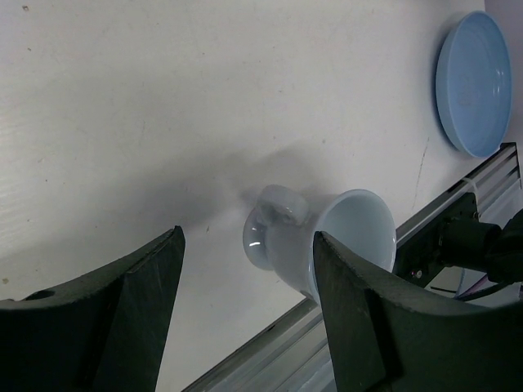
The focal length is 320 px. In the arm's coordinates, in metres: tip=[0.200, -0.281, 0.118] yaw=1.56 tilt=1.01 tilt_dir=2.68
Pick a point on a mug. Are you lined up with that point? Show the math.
Mug: pixel (283, 220)
Going straight down, the gripper lands at: (170, 219)
Gap right in the image ≈ 0.055 m
Gap up in the image ≈ 0.002 m
Image right, in the arm's axes = (cos(yaw), sin(yaw)) = (cos(1.56), sin(1.56)) = (0.011, 1.000)
Image up, in the arm's axes = (-sin(yaw), cos(yaw)) = (-1.000, 0.011)
Move = gap right × image right + gap up × image up = 0.055 × (0.011, 1.000) + 0.002 × (-1.000, 0.011) = (-0.001, 0.055) m
New position = tip + move = (0.200, -0.281) + (-0.001, 0.055) = (0.199, -0.226) m
Distance to move = √((-0.001)² + 0.055²) = 0.055 m
Lined up (within 0.02 m)? 0.055 ≥ 0.02, so no
